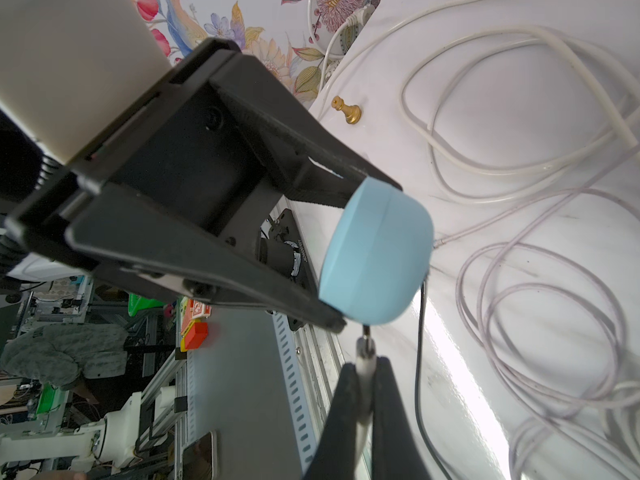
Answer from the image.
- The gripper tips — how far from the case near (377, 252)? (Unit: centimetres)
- approx. 5.0 cm
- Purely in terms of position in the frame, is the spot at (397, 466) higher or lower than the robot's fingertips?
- lower
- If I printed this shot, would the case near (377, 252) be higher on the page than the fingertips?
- yes
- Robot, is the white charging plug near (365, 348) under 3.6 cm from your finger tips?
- yes
